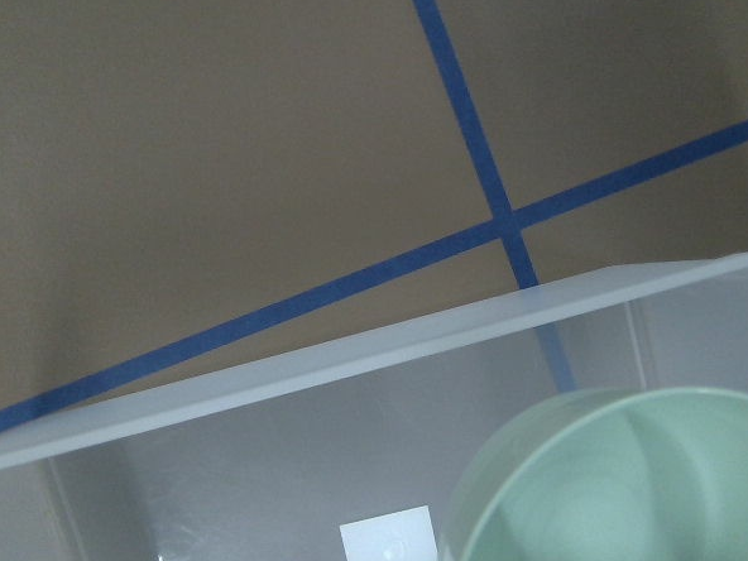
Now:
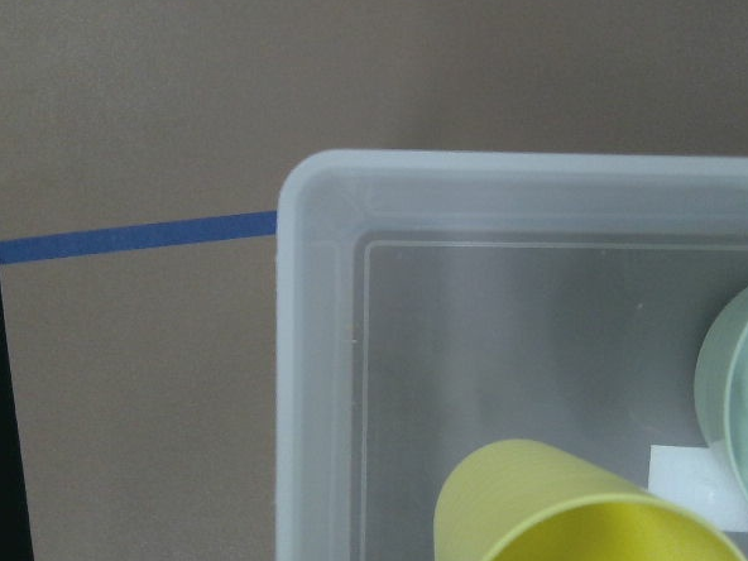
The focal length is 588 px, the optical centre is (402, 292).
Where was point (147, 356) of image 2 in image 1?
out of view
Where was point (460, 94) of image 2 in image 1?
[80, 288]
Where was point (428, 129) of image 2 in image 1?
[62, 325]
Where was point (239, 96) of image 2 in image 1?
out of view
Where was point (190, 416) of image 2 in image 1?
out of view
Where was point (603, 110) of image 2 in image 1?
[210, 268]
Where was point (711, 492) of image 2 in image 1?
[396, 550]
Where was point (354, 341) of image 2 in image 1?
[58, 519]
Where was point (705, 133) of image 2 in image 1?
[305, 263]
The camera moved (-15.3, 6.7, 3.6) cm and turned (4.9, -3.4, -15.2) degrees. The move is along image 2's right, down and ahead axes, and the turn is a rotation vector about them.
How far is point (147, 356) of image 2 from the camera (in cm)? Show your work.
Match in image 1: out of view, so can't triangulate
Estimated depth: about 24.5 cm
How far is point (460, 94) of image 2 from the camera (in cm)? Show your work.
Match in image 1: (80, 288)
Lens distortion: small
Corrected for the turn = (80, 288) rotated by (-4.9, 3.4, 15.2) degrees = (130, 260)
Disparity in x = 130 - 460 = -330 px
Pixels from centre = 130 - 402 = -272 px
Depth = (focal length * move right - pixels from centre * move ahead) / disparity = (588 * (-15.3) - (-272) * 3.6) / (-330) = (-8996.4 - (-979.2)) / (-330) = -8017.2 / (-330) = 24.3 cm
